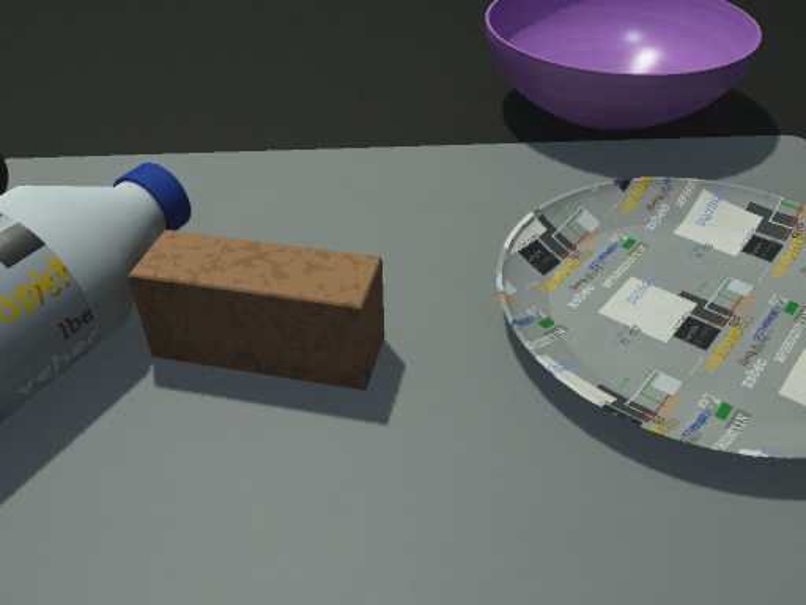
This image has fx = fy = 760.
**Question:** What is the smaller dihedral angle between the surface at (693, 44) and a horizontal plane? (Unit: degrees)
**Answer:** 51

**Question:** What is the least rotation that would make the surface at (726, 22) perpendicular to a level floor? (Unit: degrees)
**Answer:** 12

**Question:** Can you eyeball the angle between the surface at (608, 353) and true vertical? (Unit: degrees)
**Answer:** 90

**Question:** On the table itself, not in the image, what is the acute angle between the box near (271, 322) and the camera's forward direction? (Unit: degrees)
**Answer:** 77

